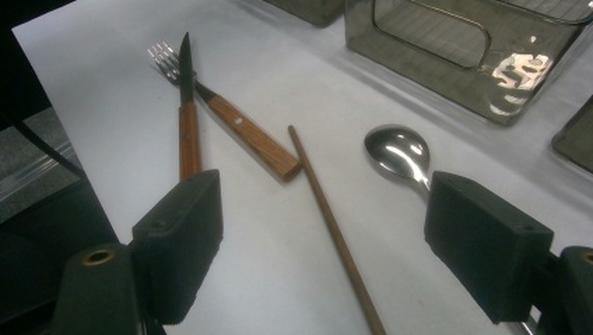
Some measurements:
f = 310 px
pixel (313,17) depth (cm): 28.8
pixel (17,258) depth value (cm): 22.9
pixel (498,168) distance to camera (cm): 18.8
distance from camera to pixel (425,87) (cm): 23.0
farther from viewpoint pixel (360,246) vs pixel (72,277): pixel (360,246)
